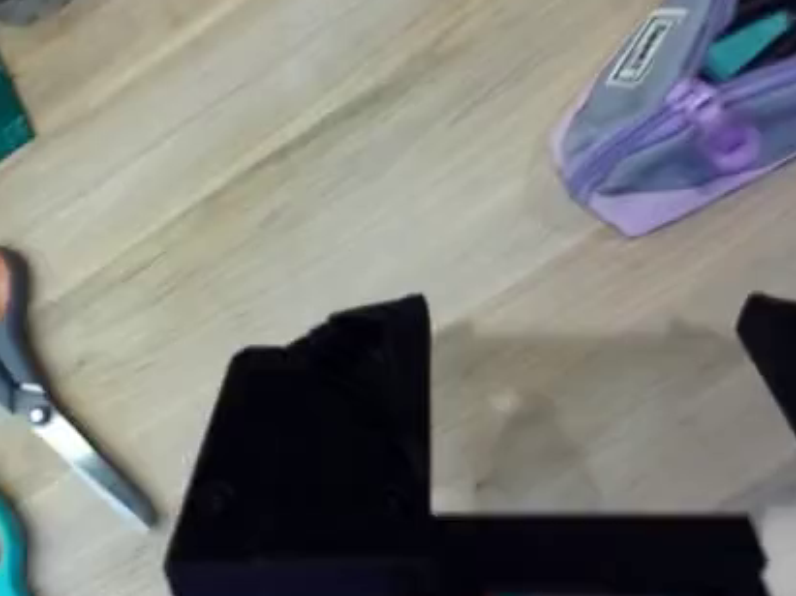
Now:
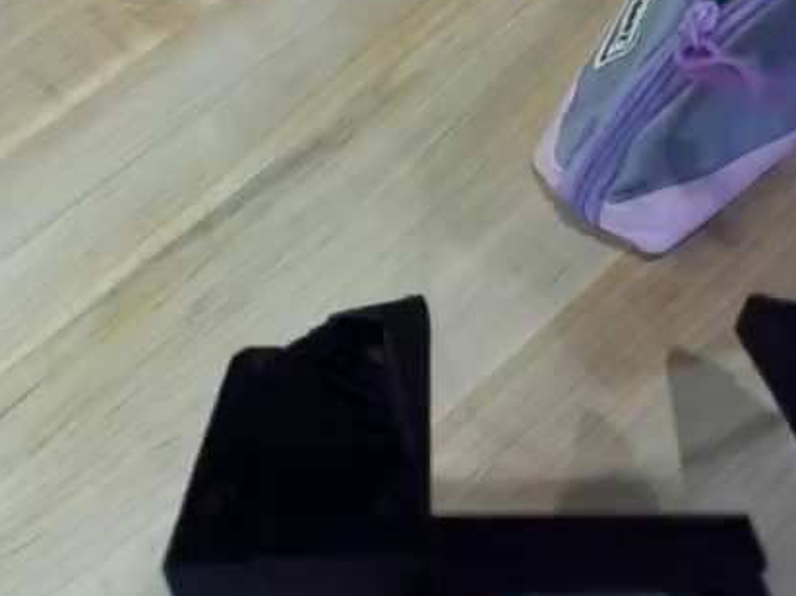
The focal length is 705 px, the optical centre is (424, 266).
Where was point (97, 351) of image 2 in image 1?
[199, 239]
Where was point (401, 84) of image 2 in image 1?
[452, 48]
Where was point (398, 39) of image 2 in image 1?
[456, 6]
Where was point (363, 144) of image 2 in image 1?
[413, 99]
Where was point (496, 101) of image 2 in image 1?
[529, 74]
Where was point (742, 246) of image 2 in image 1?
[706, 232]
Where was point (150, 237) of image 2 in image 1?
[242, 156]
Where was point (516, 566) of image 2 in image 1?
on the gripper
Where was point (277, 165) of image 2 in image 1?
[344, 109]
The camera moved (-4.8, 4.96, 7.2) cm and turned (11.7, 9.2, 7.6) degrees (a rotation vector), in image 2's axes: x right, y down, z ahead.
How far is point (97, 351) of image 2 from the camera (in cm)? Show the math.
Match in image 1: (199, 239)
Lens distortion: small
With the camera's turn undone = (199, 239) rotated by (-11.7, -9.2, -7.6) degrees = (69, 428)
Disparity in y = 428 - 351 = 77 px
Pixels from centre = 428 - 266 = 162 px
Depth = (focal length * move down - pixels from centre * move ahead) / disparity = (705 * 4.96 - 162 * 7.2) / 77 = (3496.8 - 1166.4) / 77 = 2330.4 / 77 = 30.3 cm
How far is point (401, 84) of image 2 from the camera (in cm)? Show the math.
Match in image 1: (452, 48)
Lens distortion: small
With the camera's turn undone = (452, 48) rotated by (-11.7, -9.2, -7.6) degrees = (321, 203)
Disparity in y = 203 - 84 = 119 px
Pixels from centre = 203 - 266 = -63 px
Depth = (focal length * move down - pixels from centre * move ahead) / disparity = (705 * 4.96 - (-63) * 7.2) / 119 = (3496.8 - (-453.6)) / 119 = 3950.4 / 119 = 33.2 cm
